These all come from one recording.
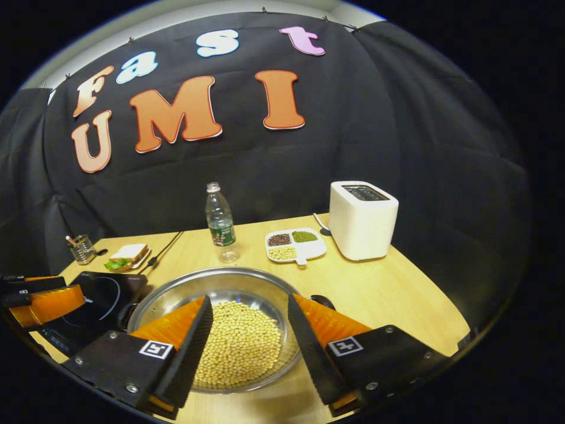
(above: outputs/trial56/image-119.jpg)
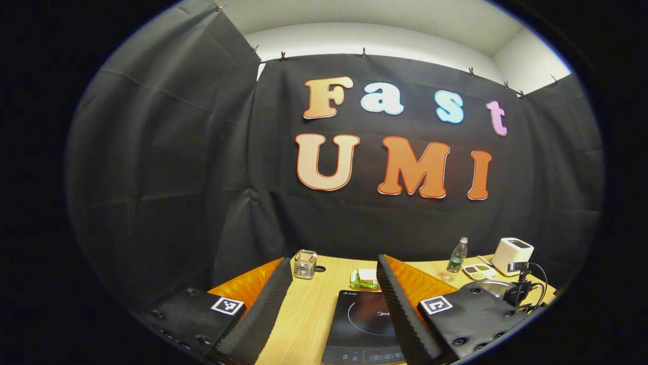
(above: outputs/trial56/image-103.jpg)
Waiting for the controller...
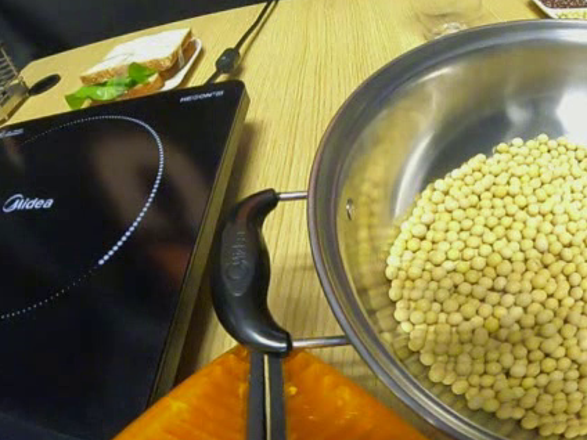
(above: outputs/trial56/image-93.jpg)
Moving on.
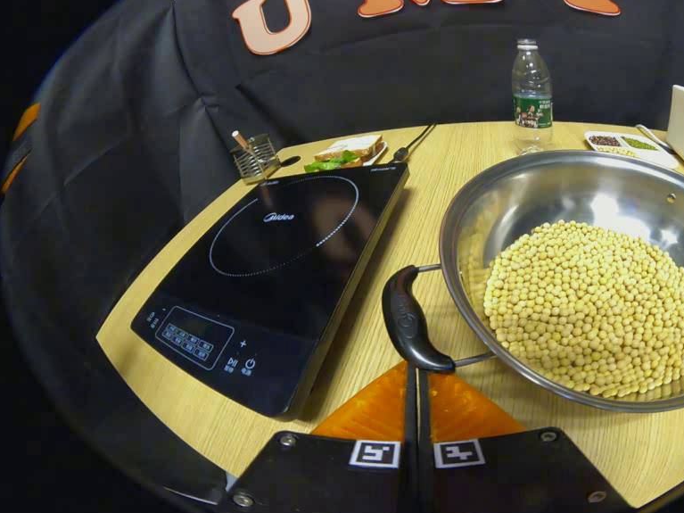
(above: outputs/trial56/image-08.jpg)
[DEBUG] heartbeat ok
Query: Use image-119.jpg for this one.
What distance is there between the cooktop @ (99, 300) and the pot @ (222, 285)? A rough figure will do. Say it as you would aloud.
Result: Twenty-nine centimetres
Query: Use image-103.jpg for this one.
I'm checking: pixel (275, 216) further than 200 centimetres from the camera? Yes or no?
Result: No
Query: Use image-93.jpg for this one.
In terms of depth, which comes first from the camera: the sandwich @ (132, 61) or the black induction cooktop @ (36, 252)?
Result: The black induction cooktop
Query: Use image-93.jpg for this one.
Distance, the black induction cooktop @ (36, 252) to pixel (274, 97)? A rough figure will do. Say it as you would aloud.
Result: Twenty-five centimetres
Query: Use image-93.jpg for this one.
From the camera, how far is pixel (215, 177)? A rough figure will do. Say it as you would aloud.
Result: Twenty-three centimetres
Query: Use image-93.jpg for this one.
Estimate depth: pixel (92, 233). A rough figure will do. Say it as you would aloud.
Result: Twenty-two centimetres
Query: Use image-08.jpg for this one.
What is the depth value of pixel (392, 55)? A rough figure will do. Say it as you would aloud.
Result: Fifty-five centimetres
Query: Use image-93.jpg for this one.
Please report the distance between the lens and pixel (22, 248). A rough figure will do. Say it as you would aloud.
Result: Twenty-two centimetres
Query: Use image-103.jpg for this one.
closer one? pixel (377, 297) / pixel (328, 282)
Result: Pixel (377, 297)
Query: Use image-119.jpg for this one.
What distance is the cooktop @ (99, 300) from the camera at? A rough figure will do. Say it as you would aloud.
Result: Twenty centimetres
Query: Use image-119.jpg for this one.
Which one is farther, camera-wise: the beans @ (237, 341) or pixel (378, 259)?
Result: Pixel (378, 259)
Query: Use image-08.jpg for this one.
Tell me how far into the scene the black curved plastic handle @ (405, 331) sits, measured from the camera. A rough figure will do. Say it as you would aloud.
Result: Fourteen centimetres
